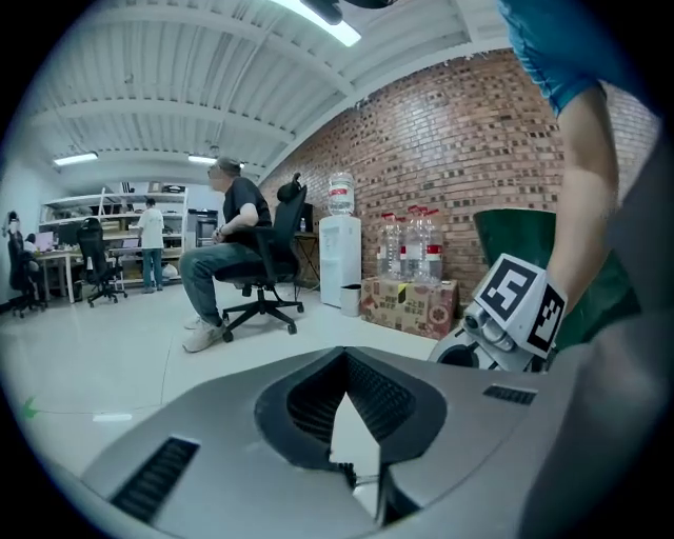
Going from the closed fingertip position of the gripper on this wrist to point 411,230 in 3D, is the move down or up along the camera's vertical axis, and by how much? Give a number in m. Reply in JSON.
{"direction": "up", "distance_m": 0.288}

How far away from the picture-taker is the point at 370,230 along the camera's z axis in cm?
157.1

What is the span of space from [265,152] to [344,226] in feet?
11.091

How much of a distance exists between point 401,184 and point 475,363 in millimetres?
1494

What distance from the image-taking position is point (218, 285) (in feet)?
8.035

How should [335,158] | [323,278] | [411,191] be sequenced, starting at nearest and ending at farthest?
[411,191] → [323,278] → [335,158]

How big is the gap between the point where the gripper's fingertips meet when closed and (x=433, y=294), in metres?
0.869

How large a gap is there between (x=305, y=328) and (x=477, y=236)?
4.551 ft

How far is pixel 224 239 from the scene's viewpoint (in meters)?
0.847

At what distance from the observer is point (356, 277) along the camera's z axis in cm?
151.4

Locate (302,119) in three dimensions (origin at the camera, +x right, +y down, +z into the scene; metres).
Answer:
(-0.678, -2.610, 2.233)

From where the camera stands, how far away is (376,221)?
4.967ft

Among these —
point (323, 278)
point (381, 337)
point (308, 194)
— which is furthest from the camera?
point (308, 194)

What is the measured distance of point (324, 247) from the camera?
1.503m

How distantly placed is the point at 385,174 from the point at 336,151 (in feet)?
2.892

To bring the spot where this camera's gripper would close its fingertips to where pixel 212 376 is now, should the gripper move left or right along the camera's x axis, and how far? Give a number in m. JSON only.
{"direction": "left", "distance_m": 0.554}

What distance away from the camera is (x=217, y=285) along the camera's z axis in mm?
2451

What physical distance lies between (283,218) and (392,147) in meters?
1.235

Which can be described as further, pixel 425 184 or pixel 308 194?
pixel 308 194

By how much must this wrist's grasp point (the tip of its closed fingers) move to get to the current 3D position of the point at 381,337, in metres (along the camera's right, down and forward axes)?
(0.239, 0.387, 0.773)

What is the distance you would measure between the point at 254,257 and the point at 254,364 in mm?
588

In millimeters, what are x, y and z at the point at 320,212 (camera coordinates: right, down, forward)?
(-268, -707, 2093)

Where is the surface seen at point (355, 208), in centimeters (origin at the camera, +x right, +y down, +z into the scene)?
(16.5, -60.5, 168.6)

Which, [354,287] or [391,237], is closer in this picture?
[391,237]

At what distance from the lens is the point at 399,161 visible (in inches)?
50.37

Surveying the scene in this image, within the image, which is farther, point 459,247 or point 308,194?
point 308,194

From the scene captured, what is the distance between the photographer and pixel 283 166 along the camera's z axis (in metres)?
2.828
